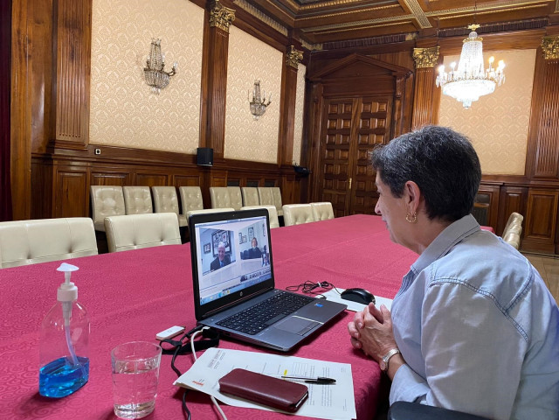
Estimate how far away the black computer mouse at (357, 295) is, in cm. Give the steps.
Opposite edges: (341, 292), (375, 301)
True span across the view ≈ 11.6 cm
Span in the image = √((375 − 341)² + (301 − 292)²) = 35 px
Focal length ≈ 400 px
Distance from the camera = focal length × true span / span in the image = 400 × 11.6 / 35 = 132.6 cm
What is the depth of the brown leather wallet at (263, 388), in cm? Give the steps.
Opposite edges: (220, 378), (305, 401)
True span across the view ≈ 15.7 cm
Span in the image = √((305 − 220)² + (401 − 378)²) = 88 px
Distance from the camera = focal length × true span / span in the image = 400 × 15.7 / 88 = 71.4 cm
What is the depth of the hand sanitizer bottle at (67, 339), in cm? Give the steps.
Opposite edges: (67, 263), (60, 398)
True span across the view ≈ 24.8 cm
Span in the image = √((67 − 60)² + (398 − 263)²) = 135 px
Distance from the camera = focal length × true span / span in the image = 400 × 24.8 / 135 = 73.5 cm
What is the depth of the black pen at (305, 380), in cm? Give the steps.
Opposite edges: (281, 378), (336, 380)
True span across the view ≈ 10.6 cm
Span in the image = √((336 − 281)² + (380 − 378)²) = 55 px
Distance from the camera = focal length × true span / span in the image = 400 × 10.6 / 55 = 77.1 cm
